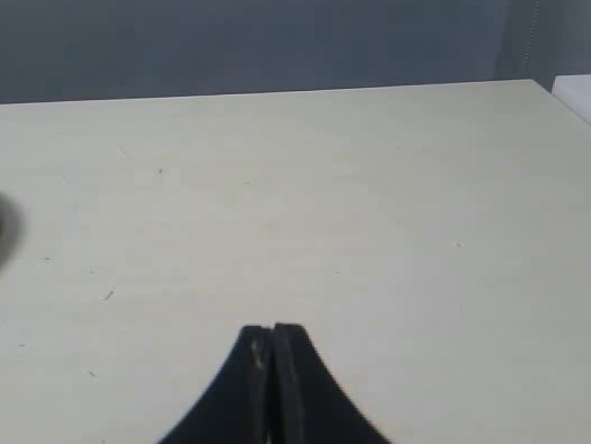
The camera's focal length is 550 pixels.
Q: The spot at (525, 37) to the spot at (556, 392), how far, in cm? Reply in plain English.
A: The direct distance between the spot at (525, 37) and the spot at (556, 392) works out to 76.1 cm.
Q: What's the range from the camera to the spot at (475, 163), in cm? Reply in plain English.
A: From the viewpoint of this photo, the spot at (475, 163) is 52.0 cm away.
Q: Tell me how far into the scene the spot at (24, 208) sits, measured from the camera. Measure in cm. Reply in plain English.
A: The spot at (24, 208) has a depth from the camera of 46.6 cm.
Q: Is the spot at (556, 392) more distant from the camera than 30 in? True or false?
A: False
